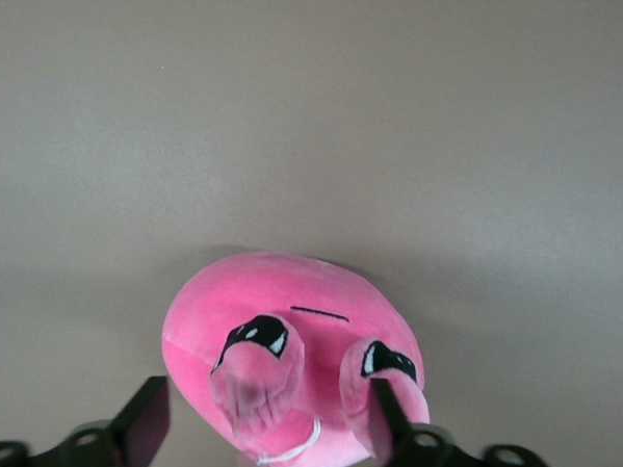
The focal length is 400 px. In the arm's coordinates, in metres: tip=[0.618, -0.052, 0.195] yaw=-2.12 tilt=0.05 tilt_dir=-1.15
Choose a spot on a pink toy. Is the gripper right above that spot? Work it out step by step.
Pink toy: pixel (277, 338)
Going straight down, the gripper lands at: (269, 394)
Gap right in the image ≈ 0.004 m
Gap up in the image ≈ 0.021 m
Image right, in the arm's axes = (cos(yaw), sin(yaw)) = (cos(-2.12), sin(-2.12)) = (-0.522, -0.853)
Image up, in the arm's axes = (-sin(yaw), cos(yaw)) = (0.853, -0.522)
Move = gap right × image right + gap up × image up = 0.004 × (-0.522, -0.853) + 0.021 × (0.853, -0.522) = (0.016, -0.014) m
Target = tip + move = (0.618, -0.052) + (0.016, -0.014) = (0.634, -0.066) m
Length of the move = √(0.016² + (-0.014)²) = 0.021 m
Lined up (within 0.02 m)? 0.021 ≥ 0.02, so no
